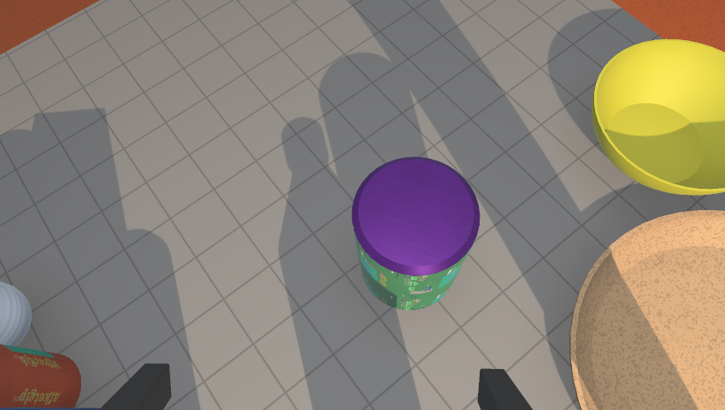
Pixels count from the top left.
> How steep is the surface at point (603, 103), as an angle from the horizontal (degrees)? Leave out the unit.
56
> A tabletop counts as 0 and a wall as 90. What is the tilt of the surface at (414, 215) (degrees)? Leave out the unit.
0
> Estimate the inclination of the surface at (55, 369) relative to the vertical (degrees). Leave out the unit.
0
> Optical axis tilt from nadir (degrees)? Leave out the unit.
23
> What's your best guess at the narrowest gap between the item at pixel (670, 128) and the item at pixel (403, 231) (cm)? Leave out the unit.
12.9
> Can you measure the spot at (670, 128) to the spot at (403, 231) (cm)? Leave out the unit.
28.6
